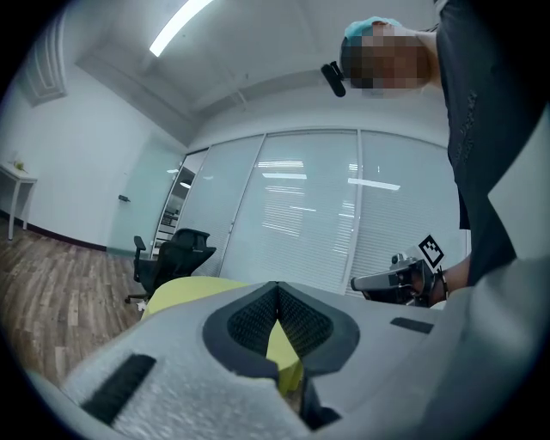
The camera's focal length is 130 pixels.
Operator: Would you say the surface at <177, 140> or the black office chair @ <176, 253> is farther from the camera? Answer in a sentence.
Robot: Of the surface at <177, 140> and the black office chair @ <176, 253>, the more remote from the camera is the surface at <177, 140>.
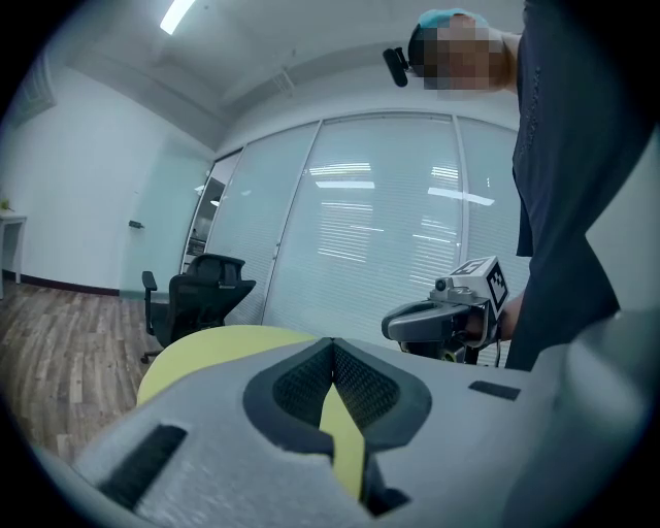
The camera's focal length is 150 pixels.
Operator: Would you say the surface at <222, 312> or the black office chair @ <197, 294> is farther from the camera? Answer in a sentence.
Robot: Of the surface at <222, 312> and the black office chair @ <197, 294>, the more remote from the camera is the surface at <222, 312>.
